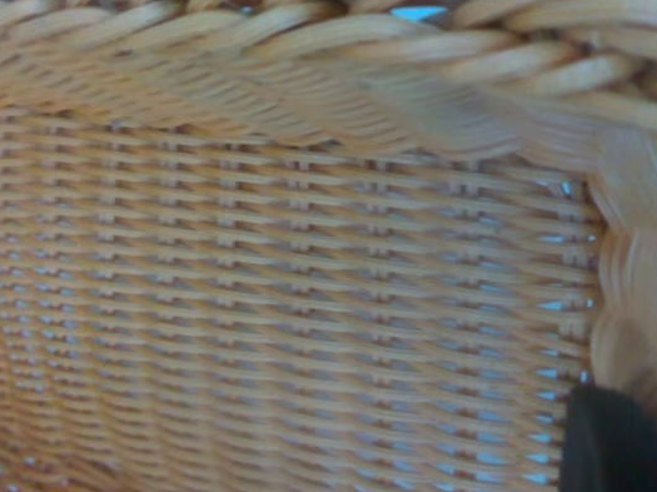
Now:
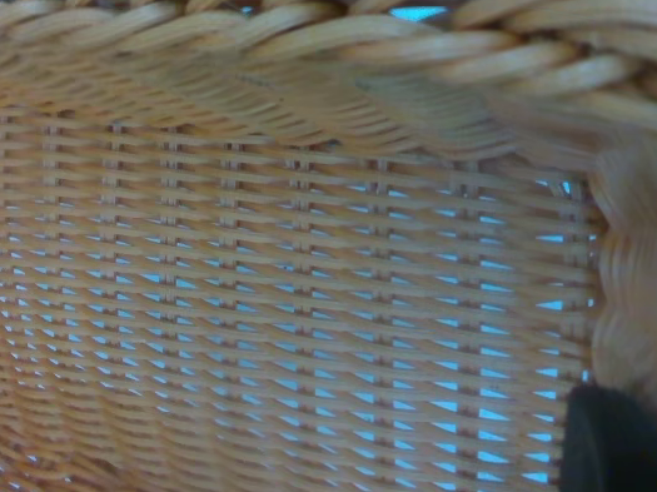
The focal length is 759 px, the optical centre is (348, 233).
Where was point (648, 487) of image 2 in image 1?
on the gripper
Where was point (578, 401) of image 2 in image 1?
on the gripper
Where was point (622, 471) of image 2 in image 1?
on the gripper
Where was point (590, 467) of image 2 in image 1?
on the gripper
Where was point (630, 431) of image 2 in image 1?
on the gripper
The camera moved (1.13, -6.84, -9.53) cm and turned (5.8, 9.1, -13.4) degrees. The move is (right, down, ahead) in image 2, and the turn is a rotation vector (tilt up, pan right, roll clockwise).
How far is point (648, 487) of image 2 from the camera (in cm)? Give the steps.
In image 1: it moves with the camera, so can't triangulate
Depth by eye ≈ 9.2 cm
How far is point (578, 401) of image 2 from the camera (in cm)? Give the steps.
In image 1: it moves with the camera, so can't triangulate
Depth by eye ≈ 11.9 cm
